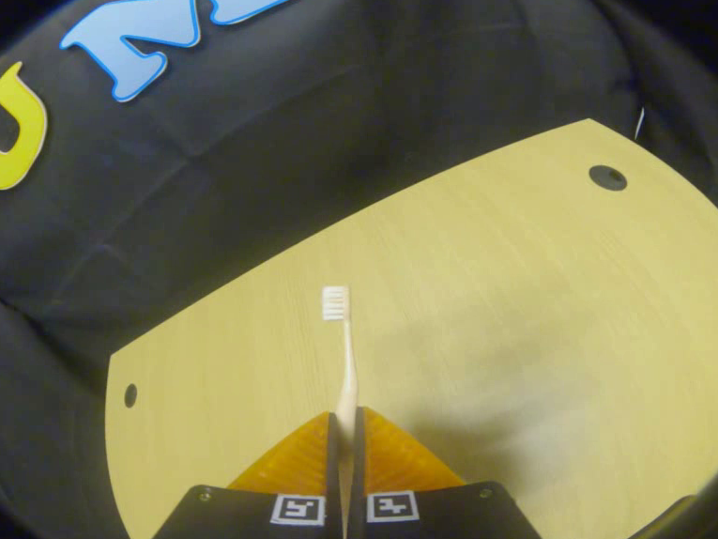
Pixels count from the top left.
Input: Which is closest to the camera between point <409, 339> and point <512, 343>?
Output: point <512, 343>
Input: What depth would a depth sensor at the camera report for point <515, 395>? A rough figure will do. Spell it out.
Output: twenty-one centimetres
Input: What is the direct line distance between point <512, 343> and point <373, 181>? A rough figure will do. Spell it out.
Output: thirty-eight centimetres
Input: Which is closer to where the photo was taken from, point <123, 235> or point <576, 255>?
Output: point <576, 255>
Input: distance from camera to point <373, 181>? A rough figure will do. Spell it out.
Output: fifty centimetres
Input: Need depth of point <99, 272> from the camera. A rough figure will do. Spell it out.
Output: fifty-one centimetres
Input: distance from point <576, 255> to point <99, 272>? A rough figure will do. Spell it out.
Output: eighty-seven centimetres
